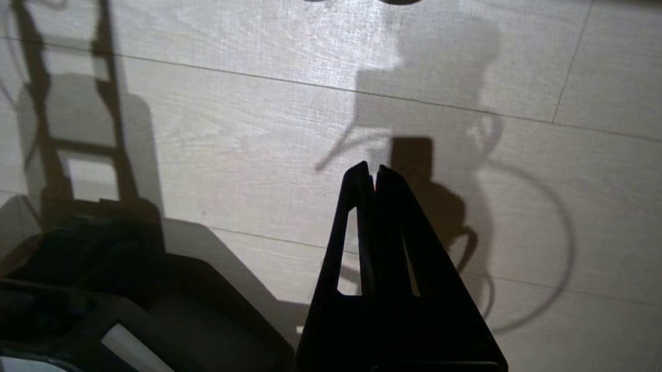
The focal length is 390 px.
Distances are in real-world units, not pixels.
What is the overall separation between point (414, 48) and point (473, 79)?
0.07 metres

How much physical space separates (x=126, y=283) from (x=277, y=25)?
33.6cm

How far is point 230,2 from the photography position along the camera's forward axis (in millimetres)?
408

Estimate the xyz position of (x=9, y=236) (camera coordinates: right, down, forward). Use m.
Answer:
(-0.445, 0.070, 0.547)

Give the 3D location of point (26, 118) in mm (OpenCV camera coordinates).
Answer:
(-372, -82, 484)

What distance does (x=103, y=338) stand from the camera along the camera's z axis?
0.30 metres

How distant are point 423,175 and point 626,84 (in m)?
0.22

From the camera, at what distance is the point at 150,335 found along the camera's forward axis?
0.34m

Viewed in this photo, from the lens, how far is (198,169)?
0.48 m

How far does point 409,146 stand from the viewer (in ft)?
1.42

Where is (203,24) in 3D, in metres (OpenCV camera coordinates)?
(-0.135, -0.172, 0.419)

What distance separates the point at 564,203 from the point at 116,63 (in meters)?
0.53

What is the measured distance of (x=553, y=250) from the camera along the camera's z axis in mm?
450

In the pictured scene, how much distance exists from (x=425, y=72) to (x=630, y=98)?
0.693 ft

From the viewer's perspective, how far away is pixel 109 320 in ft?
1.04

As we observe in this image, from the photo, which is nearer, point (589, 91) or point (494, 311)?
point (589, 91)

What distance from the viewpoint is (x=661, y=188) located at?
410 mm

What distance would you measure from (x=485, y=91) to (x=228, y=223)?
0.34 metres

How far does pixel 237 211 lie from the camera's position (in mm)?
489
